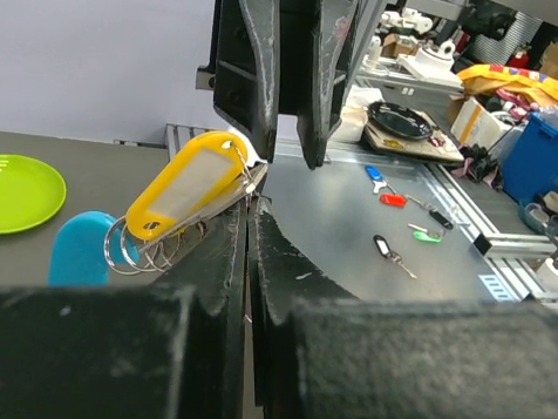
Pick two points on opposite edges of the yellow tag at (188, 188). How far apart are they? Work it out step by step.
Actual size ≈ 1.6 cm
Endpoints: (167, 166), (203, 205)
Apparent size = √((203 − 167)² + (205 − 166)²) = 53 px
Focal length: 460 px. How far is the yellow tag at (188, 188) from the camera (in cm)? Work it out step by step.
Distance = focal length × actual size / apparent size = 460 × 1.6 / 53 = 13.9 cm
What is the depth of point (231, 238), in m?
0.10
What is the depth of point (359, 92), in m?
1.00
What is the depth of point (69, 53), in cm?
71.0
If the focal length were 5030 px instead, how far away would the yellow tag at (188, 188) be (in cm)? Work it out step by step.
Distance = focal length × actual size / apparent size = 5030 × 1.6 / 53 = 151.8 cm
